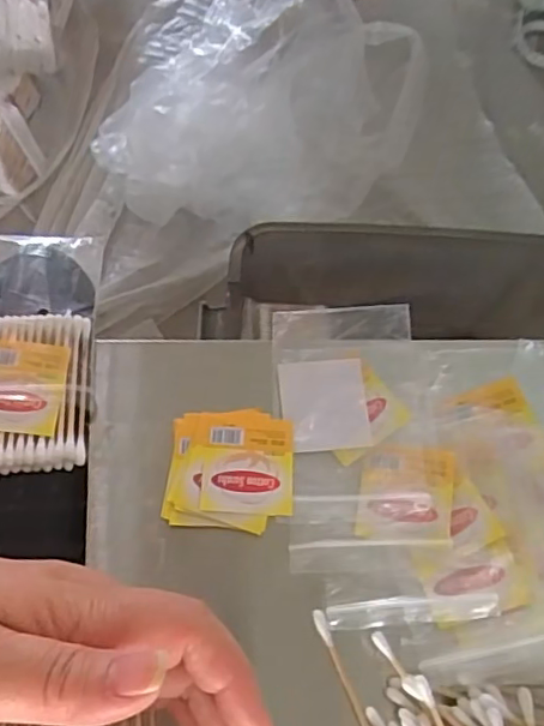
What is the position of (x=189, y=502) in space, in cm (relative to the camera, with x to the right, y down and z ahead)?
(-3.5, 5.9, 29.0)

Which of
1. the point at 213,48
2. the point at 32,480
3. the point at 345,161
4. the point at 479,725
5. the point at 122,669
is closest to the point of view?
the point at 122,669

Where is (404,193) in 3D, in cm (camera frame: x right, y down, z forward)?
(18.1, -23.2, 93.1)

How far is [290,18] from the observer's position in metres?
0.699

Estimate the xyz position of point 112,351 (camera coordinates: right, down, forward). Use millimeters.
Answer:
(-77, -6, 321)

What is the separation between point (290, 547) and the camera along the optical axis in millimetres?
289

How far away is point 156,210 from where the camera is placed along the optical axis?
81.0 centimetres

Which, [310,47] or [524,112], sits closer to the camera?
[310,47]

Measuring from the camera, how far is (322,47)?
757 mm

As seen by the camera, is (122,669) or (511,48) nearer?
(122,669)

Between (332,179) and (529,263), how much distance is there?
26.3cm

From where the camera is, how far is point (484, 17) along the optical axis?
109.8 centimetres

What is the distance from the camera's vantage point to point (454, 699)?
264 millimetres

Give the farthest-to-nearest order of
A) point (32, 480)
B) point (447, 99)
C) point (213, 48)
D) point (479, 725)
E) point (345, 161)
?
1. point (447, 99)
2. point (345, 161)
3. point (213, 48)
4. point (32, 480)
5. point (479, 725)

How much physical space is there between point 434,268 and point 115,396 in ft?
1.640

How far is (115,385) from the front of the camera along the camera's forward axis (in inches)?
12.34

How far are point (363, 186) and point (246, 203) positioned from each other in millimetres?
165

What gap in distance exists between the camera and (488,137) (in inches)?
38.65

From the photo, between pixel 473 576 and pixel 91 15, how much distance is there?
3.380 feet

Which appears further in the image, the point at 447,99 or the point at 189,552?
the point at 447,99

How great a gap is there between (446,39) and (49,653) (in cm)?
111.1

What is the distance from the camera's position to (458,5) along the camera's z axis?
3.672ft

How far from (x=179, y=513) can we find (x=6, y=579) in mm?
89
